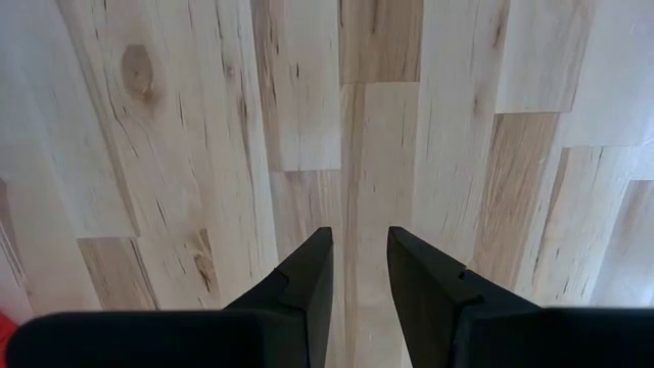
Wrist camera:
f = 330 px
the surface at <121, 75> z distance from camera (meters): 0.180
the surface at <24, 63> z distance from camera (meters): 0.177
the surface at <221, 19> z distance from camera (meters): 0.170
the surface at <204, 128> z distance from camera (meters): 0.191
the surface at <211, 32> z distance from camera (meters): 0.172
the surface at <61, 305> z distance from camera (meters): 0.239
